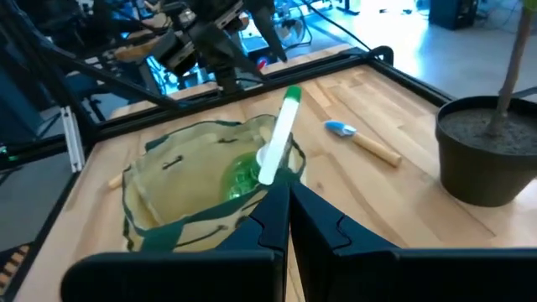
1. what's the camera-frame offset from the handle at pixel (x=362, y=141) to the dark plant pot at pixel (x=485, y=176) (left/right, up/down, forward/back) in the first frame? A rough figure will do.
right: 8 centimetres / down: 4 centimetres / back: 16 centimetres
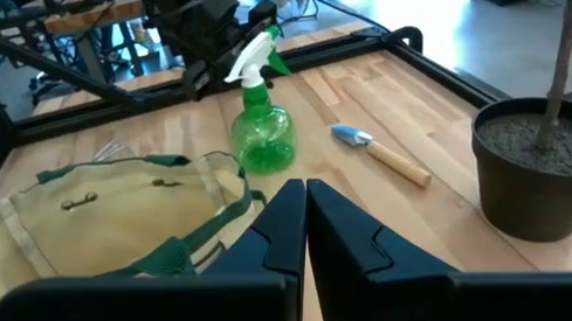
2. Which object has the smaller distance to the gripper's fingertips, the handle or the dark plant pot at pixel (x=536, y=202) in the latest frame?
the dark plant pot
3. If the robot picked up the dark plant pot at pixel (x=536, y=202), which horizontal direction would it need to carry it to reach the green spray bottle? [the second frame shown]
left
